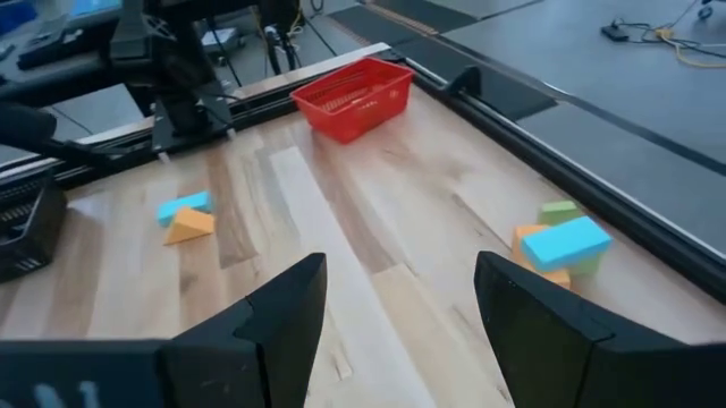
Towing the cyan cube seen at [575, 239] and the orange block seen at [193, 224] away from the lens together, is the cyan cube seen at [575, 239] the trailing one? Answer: yes
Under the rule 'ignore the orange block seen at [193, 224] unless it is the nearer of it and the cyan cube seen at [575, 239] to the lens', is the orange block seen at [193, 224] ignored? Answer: yes
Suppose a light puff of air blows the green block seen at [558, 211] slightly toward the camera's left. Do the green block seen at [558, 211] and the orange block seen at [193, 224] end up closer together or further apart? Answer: closer together
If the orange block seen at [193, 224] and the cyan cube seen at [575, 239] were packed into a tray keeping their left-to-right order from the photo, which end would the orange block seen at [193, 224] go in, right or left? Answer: left
